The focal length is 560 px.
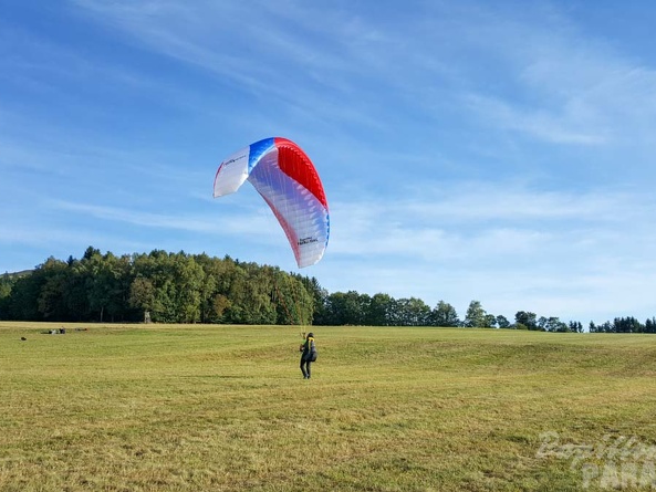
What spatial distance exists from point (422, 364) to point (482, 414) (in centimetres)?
1501

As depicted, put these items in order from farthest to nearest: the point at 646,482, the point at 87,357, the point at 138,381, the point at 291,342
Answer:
the point at 291,342 > the point at 87,357 > the point at 138,381 > the point at 646,482

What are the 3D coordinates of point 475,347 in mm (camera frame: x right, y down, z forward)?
(8934, 6176, 34171)

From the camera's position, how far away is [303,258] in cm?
2181

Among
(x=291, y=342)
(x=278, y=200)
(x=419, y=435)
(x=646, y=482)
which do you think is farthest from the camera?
(x=291, y=342)

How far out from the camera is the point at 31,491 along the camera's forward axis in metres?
7.50

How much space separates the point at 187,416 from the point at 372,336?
3136 centimetres

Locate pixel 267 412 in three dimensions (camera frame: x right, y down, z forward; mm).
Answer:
(-1426, 3920, 13256)

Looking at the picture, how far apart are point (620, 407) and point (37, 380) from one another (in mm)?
17663

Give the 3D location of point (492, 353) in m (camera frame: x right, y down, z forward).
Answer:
(9.42, 6.13, 32.17)

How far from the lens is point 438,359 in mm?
30073

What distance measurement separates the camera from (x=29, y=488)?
300 inches

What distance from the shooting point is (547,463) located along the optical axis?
30.0 ft

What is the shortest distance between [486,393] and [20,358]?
22.1 metres

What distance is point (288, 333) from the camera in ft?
160

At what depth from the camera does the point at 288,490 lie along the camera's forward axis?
24.9 ft

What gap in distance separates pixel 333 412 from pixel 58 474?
6487mm

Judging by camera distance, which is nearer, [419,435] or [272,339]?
[419,435]

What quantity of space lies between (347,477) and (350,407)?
595 centimetres

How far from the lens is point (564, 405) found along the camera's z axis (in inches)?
600

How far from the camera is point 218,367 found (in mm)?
24481

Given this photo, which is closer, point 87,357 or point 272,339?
point 87,357

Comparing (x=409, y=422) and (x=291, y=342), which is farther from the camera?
(x=291, y=342)
